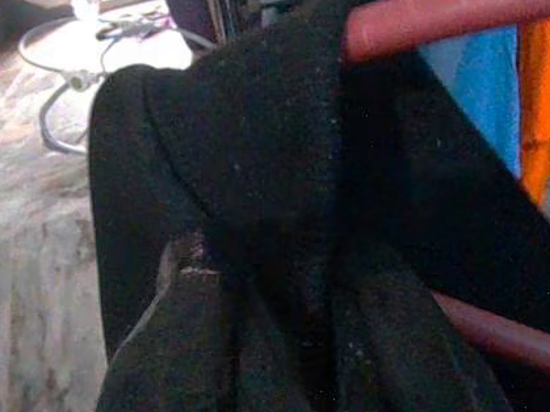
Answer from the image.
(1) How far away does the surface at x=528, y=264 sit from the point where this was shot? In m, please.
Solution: 0.097 m.
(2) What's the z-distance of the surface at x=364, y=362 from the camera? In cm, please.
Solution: 6.5 cm.
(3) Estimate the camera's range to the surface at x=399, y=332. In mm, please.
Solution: 65 mm.
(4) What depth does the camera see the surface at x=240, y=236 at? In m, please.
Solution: 0.089 m.
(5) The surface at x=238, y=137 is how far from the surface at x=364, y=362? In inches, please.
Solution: 1.7 in.
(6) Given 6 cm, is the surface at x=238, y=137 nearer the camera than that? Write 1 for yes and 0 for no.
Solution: 0
